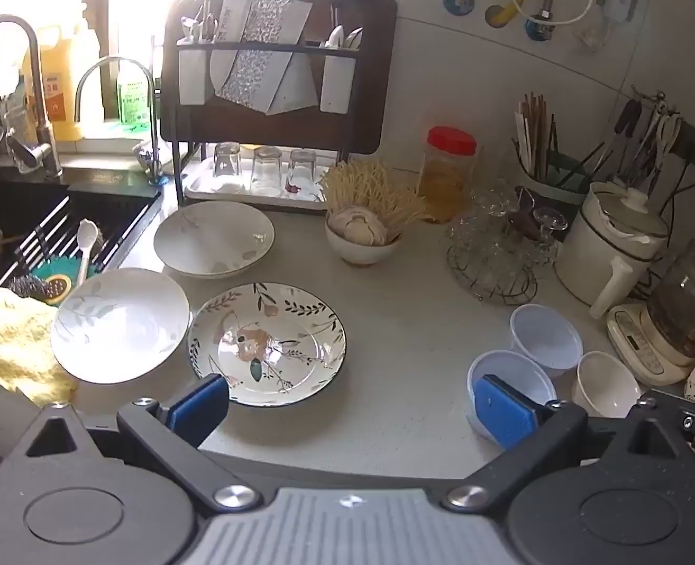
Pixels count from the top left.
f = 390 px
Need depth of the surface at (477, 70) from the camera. 63.6 centimetres
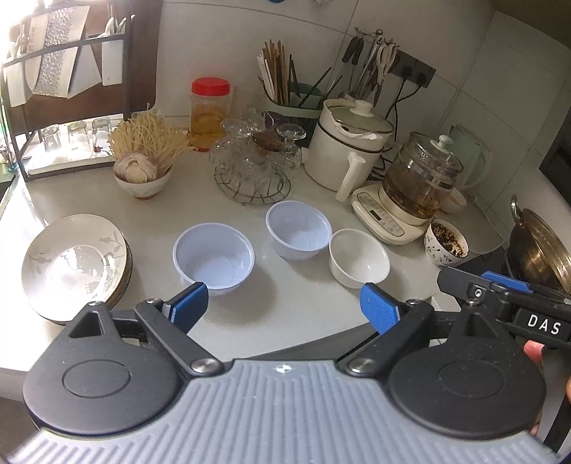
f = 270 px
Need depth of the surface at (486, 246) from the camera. 69.5 centimetres
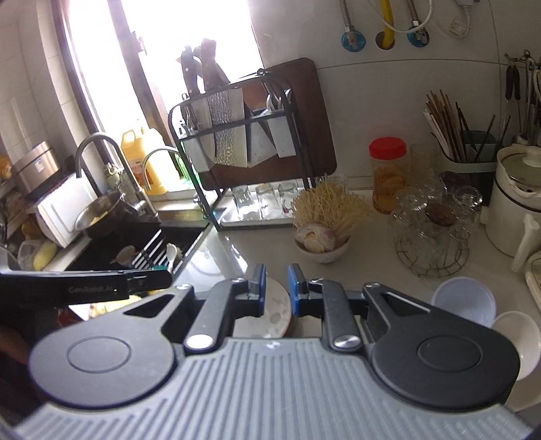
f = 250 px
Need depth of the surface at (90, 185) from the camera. 104.3 centimetres
